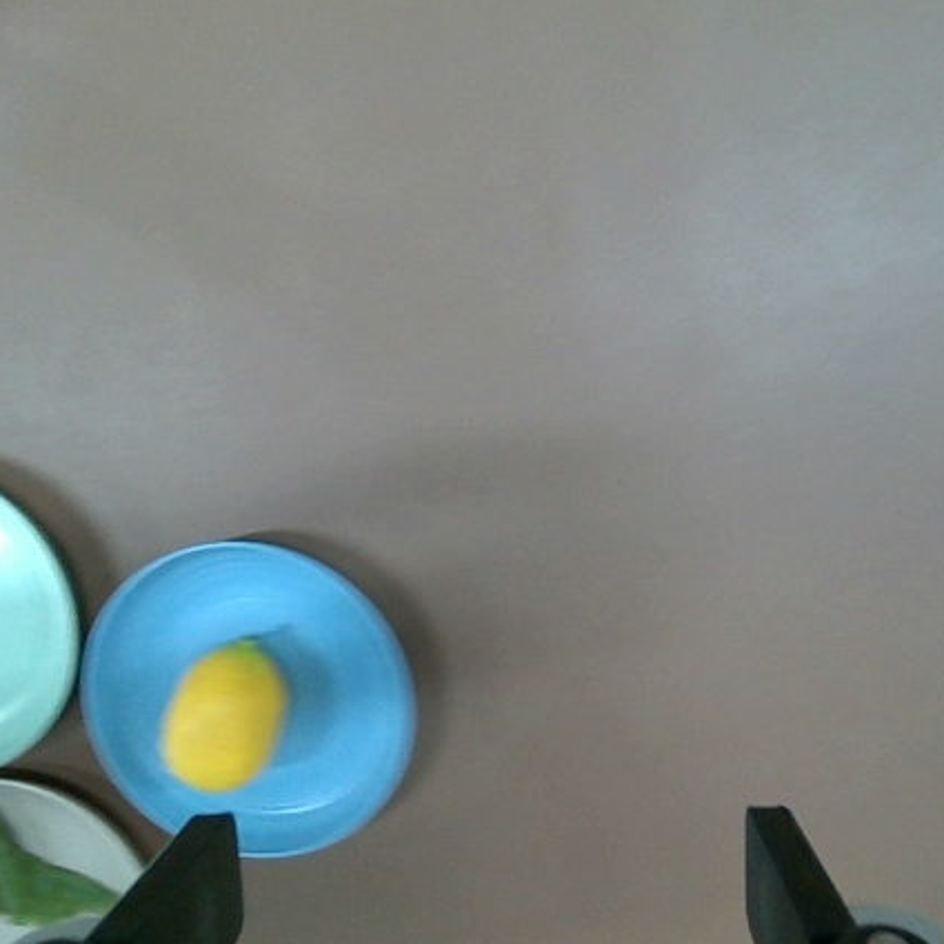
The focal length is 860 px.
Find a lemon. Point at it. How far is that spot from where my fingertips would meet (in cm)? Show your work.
Where the fingertips would meet: at (495, 822), depth: about 16.4 cm
Lemon: at (223, 727), depth: about 46.5 cm
Forward = object depth - fingertip depth = 46.5 - 16.4 = 30.1 cm
Right of the fingertips: about -16.8 cm
Down from the fingertips: about 5.8 cm
Total distance = sqrt(forward^2 + right^2 + down^2) = sqrt(30.1^2 + (-16.8)^2 + 5.8^2) = 35.0 cm
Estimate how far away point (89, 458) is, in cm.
50.9
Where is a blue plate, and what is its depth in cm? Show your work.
Pixel: (207, 596)
Opposite edges: (87, 644), (410, 748)
Size in pixels = sqrt((410 - 87)^2 + (748 - 644)^2) = 339 px
Real size: about 19.9 cm
Distance = focal length * real size / size in pixels = 860 * 19.9 / 339 = 50.5 cm
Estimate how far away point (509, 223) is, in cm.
46.8
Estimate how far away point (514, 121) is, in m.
0.459
